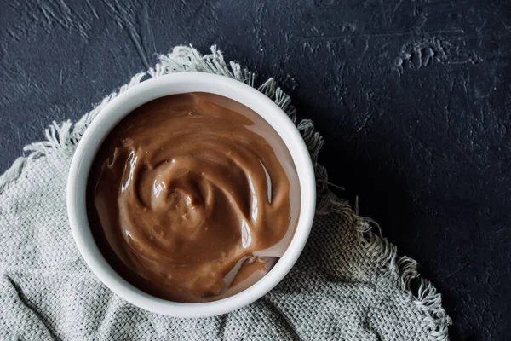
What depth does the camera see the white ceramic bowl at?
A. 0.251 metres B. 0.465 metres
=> B
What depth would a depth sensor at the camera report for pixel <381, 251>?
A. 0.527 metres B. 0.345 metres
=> A
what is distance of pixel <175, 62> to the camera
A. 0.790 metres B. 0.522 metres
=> B
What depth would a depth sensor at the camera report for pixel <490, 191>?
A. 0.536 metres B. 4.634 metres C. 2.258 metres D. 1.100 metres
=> A
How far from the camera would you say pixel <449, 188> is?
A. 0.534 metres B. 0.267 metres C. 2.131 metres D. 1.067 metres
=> A
